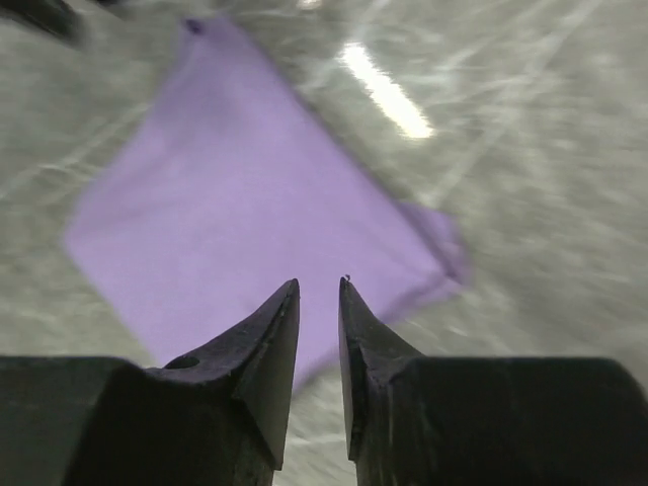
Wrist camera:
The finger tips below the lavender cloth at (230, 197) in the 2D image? yes
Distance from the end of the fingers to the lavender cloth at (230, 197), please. 174 mm
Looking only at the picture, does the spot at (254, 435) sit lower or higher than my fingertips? lower
